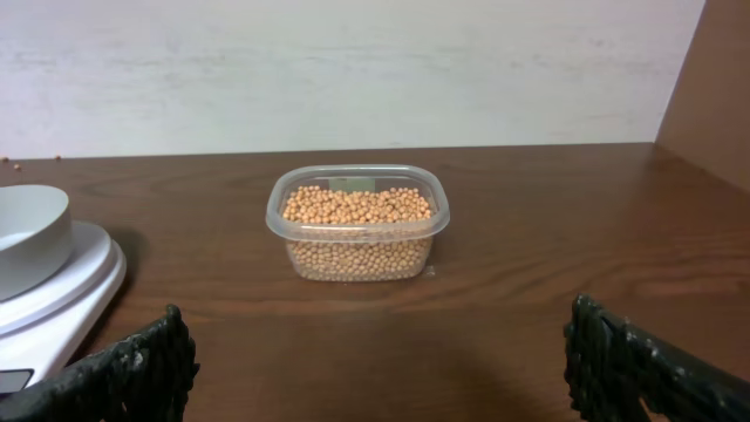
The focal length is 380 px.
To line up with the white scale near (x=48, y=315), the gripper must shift left.
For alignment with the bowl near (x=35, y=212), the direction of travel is left.
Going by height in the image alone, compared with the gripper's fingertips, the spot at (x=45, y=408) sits lower.
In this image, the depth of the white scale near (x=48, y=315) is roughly 286 millimeters.
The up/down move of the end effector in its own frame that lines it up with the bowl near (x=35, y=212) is 69 millimeters down.
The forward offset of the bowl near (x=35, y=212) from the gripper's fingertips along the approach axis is 225 millimeters.
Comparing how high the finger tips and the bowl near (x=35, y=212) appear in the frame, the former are lower.
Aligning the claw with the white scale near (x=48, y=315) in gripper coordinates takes 246 millimeters to the left and 121 millimeters down.
